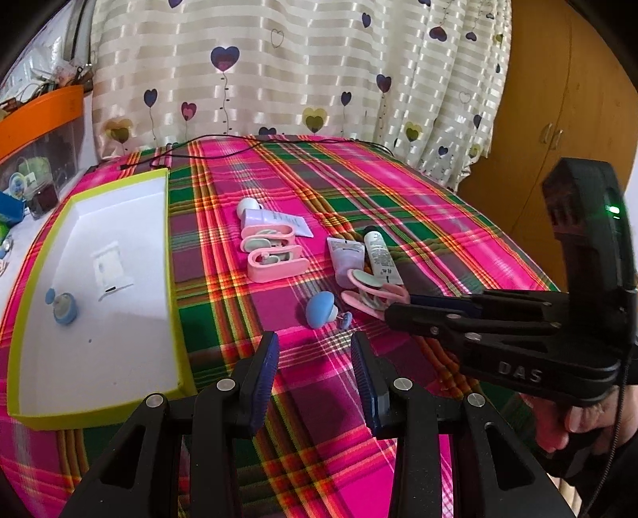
the point at (223, 88) z-depth: 41.0 centimeters
estimated depth of the white packet @ (110, 271): 15.2 centimeters
Distance (the white packet @ (110, 271), the white tube @ (381, 257)): 24.0 centimeters
Euclidean the yellow-green tray @ (167, 279)–the lavender tube @ (275, 219): 12.0 centimeters
straight-line distance the point at (417, 405) to the point at (351, 466): 7.3 centimeters
the white tube @ (381, 257) range from camera: 21.8 centimeters
the yellow-green tray @ (167, 279) camera distance: 13.2 centimeters
deeper of the lavender tube @ (275, 219) and the point at (484, 359): The lavender tube @ (275, 219)
